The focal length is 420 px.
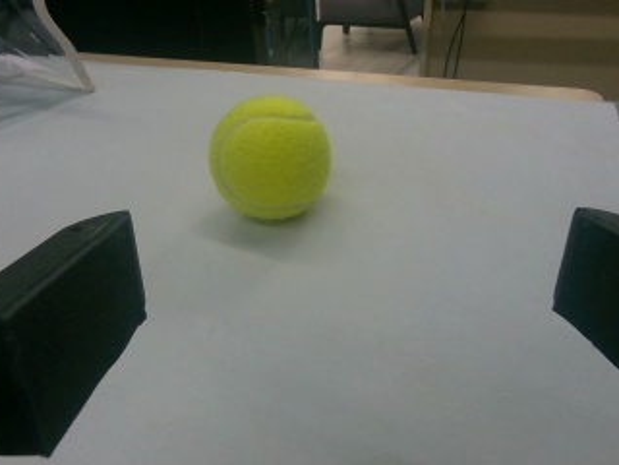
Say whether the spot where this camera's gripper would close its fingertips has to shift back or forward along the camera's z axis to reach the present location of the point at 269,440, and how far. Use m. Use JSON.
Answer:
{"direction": "forward", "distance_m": 0.026}

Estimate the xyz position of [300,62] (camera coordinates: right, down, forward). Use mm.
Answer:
(-41, -808, 2003)

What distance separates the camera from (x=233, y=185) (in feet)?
0.685

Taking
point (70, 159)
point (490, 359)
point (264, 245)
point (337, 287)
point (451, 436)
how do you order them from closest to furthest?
point (451, 436)
point (490, 359)
point (337, 287)
point (264, 245)
point (70, 159)

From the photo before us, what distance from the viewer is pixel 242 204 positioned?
0.217 metres

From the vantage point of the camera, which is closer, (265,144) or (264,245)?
(265,144)

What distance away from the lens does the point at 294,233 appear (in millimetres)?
231

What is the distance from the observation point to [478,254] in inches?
8.06

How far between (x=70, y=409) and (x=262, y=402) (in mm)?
92

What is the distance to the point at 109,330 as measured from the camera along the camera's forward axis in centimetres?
7.7

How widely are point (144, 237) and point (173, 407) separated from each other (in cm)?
11.4

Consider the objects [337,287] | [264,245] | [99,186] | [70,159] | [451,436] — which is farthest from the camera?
[70,159]

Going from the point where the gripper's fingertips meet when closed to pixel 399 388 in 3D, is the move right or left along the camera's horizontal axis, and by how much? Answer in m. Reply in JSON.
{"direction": "right", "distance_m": 0.021}

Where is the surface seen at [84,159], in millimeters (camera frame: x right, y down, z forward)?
(-174, -56, 327)

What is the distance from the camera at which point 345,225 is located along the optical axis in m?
0.233

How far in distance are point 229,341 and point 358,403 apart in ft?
0.192

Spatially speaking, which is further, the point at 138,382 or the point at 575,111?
the point at 575,111

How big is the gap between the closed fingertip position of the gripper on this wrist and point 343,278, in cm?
8.8

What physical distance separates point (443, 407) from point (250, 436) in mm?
66

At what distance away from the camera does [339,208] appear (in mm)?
248

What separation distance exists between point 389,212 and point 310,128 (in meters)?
0.067

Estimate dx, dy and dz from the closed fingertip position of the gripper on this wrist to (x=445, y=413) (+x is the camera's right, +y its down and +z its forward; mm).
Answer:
(35, 55, 29)

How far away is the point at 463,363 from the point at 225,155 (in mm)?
140

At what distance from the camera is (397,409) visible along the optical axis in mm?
143

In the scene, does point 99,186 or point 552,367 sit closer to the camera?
point 552,367

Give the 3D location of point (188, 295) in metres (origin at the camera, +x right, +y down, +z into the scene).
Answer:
(-0.056, 0.029, 0.196)

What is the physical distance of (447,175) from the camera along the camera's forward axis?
0.268 meters
